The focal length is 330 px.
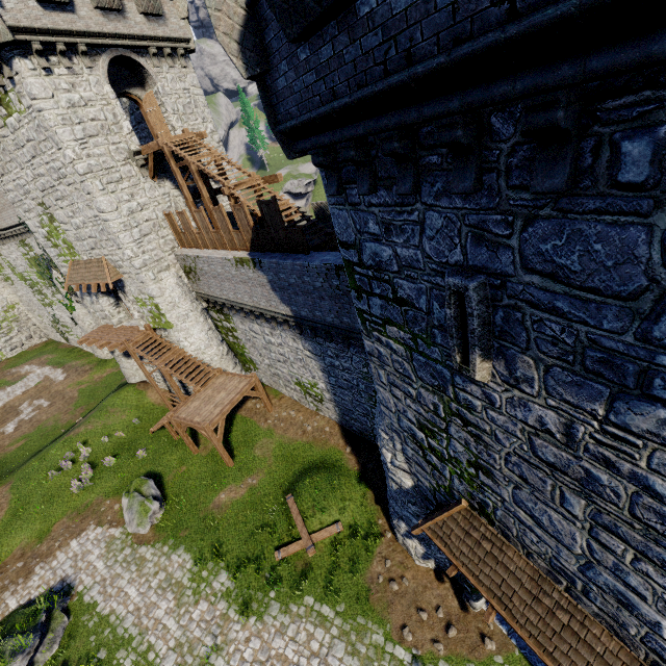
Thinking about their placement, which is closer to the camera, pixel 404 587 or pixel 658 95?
pixel 658 95

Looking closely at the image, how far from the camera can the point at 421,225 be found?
199 inches

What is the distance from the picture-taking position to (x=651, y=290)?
3027 millimetres

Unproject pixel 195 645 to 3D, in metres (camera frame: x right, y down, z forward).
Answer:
(-4.99, 11.31, 12.05)

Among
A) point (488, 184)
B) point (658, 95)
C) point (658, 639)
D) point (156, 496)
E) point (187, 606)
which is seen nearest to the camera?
point (658, 95)

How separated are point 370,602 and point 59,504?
61.4ft

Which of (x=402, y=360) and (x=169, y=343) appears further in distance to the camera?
(x=169, y=343)

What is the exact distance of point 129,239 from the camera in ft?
59.2

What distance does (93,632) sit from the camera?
13320mm

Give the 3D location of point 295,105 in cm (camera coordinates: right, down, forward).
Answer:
(-63, -375, 550)

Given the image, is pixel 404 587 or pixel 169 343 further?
pixel 169 343

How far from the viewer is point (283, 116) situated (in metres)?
5.95

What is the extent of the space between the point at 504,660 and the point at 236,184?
1968 centimetres

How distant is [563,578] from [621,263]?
20.9 ft

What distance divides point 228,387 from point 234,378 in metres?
0.83

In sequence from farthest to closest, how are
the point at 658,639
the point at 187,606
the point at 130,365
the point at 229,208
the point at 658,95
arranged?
the point at 130,365, the point at 229,208, the point at 187,606, the point at 658,639, the point at 658,95

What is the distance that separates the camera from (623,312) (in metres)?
3.30

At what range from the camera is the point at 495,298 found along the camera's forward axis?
4531mm

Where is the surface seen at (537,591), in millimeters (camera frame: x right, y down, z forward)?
(4107, 5193, 6688)

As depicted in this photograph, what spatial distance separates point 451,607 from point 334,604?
13.2 feet

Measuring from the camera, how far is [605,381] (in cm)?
380

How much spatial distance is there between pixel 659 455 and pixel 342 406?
1401 centimetres

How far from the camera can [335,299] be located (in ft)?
38.8
